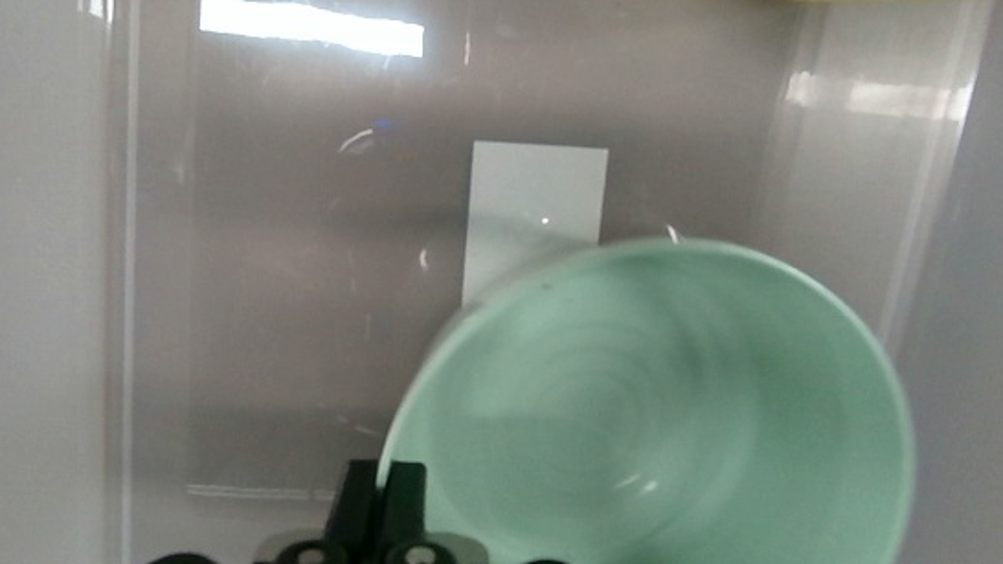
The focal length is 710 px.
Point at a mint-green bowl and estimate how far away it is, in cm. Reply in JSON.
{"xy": [665, 417], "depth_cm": 19.6}
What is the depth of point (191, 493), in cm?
20.0
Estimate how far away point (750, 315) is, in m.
0.17
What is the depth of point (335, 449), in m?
0.20
